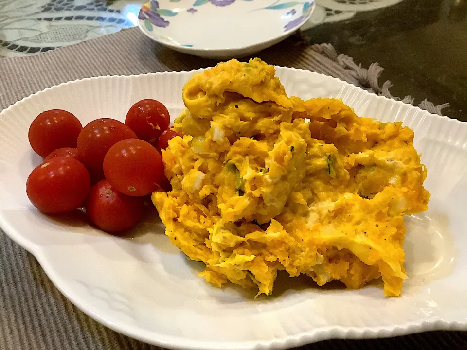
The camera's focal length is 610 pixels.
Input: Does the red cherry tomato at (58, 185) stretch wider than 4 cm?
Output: No
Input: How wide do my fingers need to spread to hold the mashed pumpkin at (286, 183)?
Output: 10.7 cm
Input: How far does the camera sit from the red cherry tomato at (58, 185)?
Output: 27.5 cm
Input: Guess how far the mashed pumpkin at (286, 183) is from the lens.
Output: 25.4 cm
